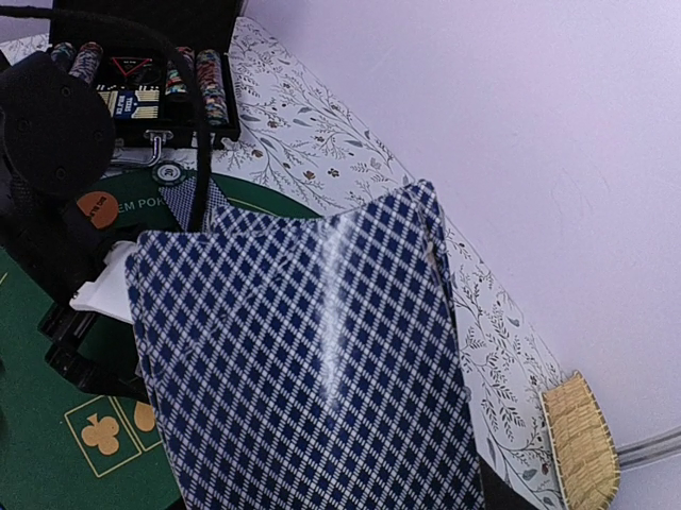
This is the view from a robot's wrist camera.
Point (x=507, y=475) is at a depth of 13 inches.
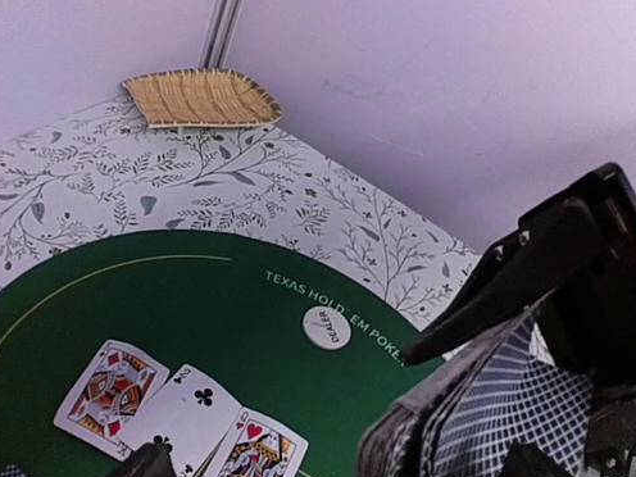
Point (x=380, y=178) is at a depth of 27 inches.
